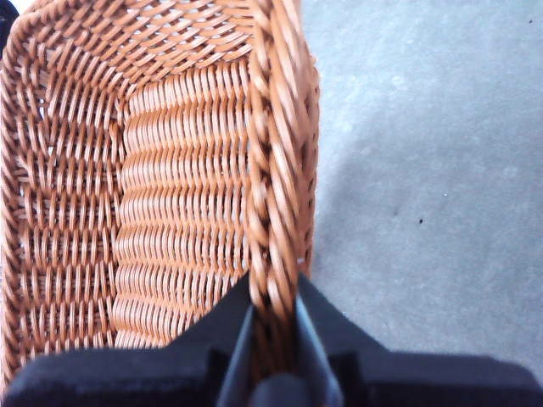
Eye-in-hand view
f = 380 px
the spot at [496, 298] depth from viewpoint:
296 mm
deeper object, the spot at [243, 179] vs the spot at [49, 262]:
the spot at [49, 262]
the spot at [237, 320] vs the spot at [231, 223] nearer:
the spot at [237, 320]
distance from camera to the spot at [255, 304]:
102 mm
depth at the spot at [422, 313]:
316 mm
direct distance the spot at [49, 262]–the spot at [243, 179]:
126 mm
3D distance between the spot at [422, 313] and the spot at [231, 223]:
207 mm
